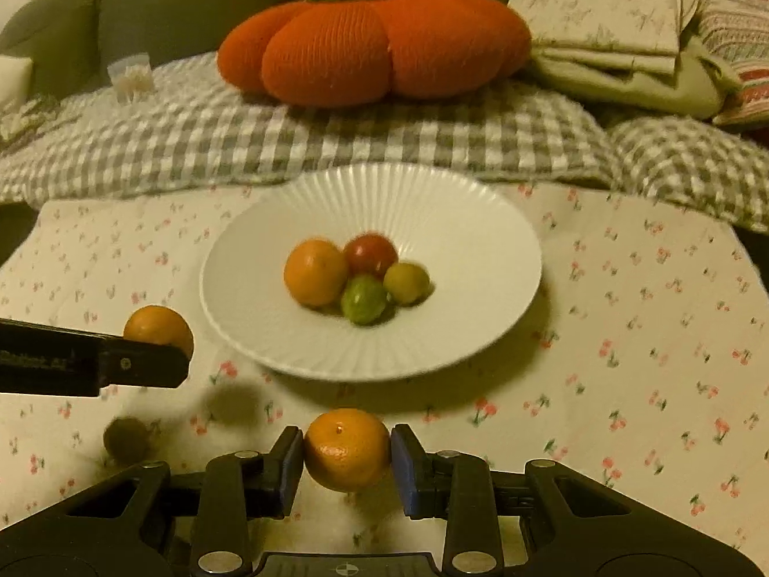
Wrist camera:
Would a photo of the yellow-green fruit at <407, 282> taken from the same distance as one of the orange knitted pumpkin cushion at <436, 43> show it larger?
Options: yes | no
no

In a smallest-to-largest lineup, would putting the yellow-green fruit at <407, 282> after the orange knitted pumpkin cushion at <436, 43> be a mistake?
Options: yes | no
yes

